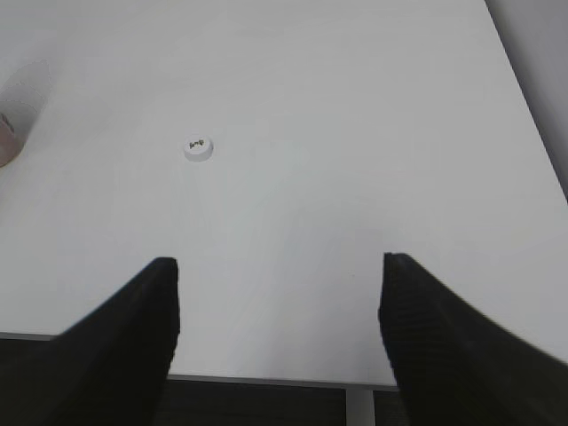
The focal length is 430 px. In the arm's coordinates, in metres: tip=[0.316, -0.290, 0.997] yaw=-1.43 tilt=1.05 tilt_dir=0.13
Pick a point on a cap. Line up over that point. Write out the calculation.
Cap: pixel (197, 147)
Where the gripper would land: (267, 422)
Error right in the picture ≈ -0.074 m
Error up in the picture ≈ 0.249 m
Picture right, in the arm's axes = (cos(yaw), sin(yaw)) = (cos(-1.43), sin(-1.43)) = (0.140, -0.990)
Picture up, in the arm's axes = (-sin(yaw), cos(yaw)) = (0.990, 0.140)
Move = error right × picture right + error up × picture up = -0.074 × (0.140, -0.990) + 0.249 × (0.990, 0.140) = (0.236, 0.108) m
Goal = tip + move = (0.316, -0.290) + (0.236, 0.108) = (0.552, -0.182) m
Length of the move = √(0.236² + 0.108²) = 0.260 m
Lined up to begin with (within 0.02 m)? 0.260 ≥ 0.02, so no
